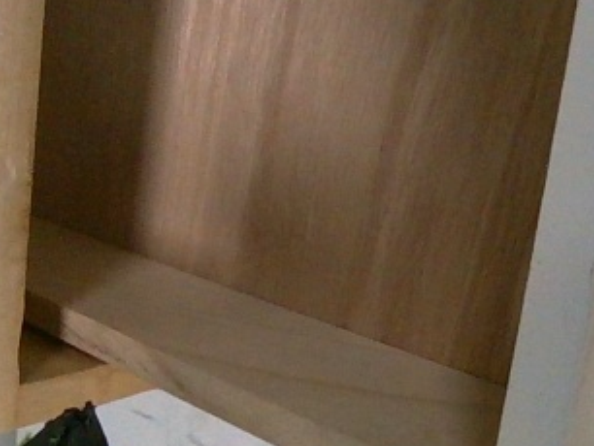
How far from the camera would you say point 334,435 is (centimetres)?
15.0 cm
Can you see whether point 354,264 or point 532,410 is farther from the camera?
point 354,264
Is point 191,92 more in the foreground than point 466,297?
no
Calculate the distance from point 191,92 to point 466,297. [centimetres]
10.6 cm
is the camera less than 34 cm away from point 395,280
yes
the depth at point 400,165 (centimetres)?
19.3 cm
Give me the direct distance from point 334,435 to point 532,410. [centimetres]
5.4 cm
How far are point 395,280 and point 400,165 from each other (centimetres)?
2.9 cm
